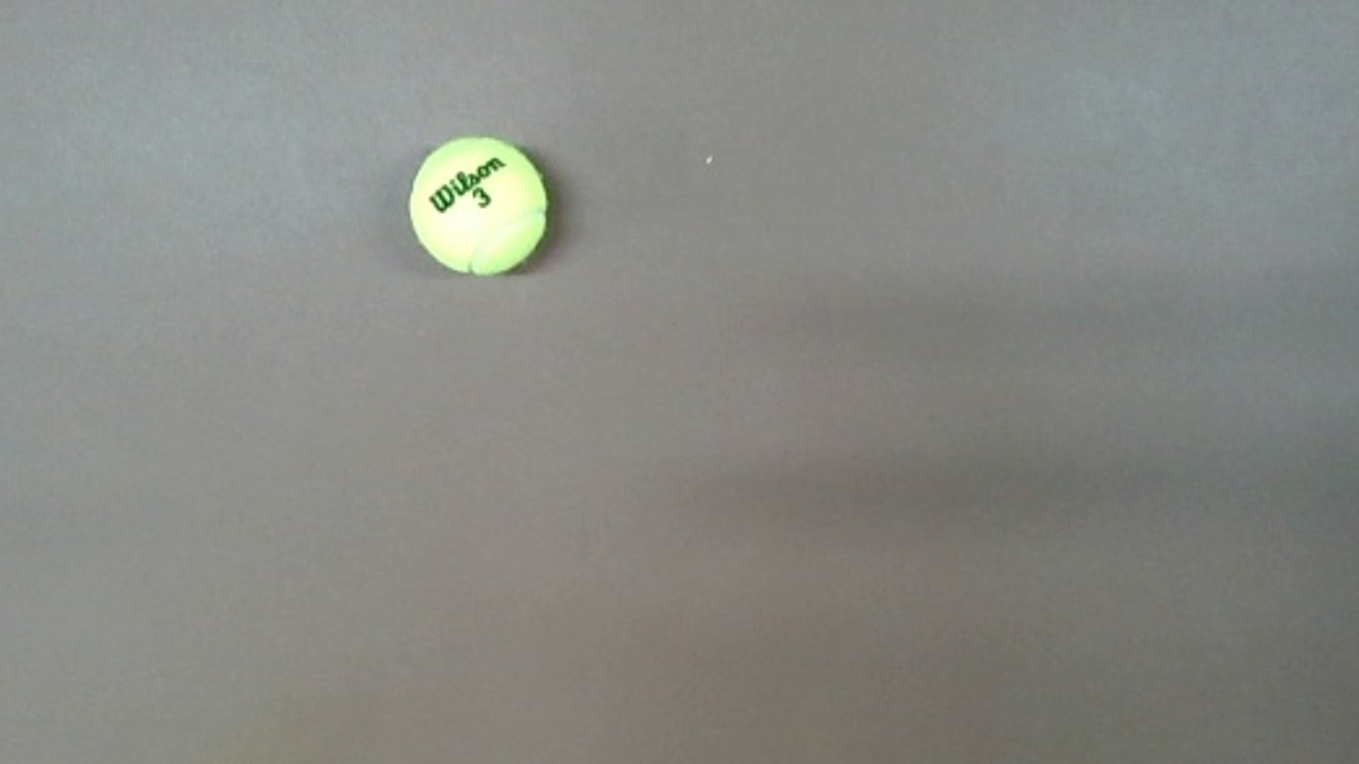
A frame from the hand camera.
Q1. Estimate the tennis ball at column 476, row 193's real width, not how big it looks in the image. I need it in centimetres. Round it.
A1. 7 centimetres

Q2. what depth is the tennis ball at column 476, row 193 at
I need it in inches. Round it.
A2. 19 inches

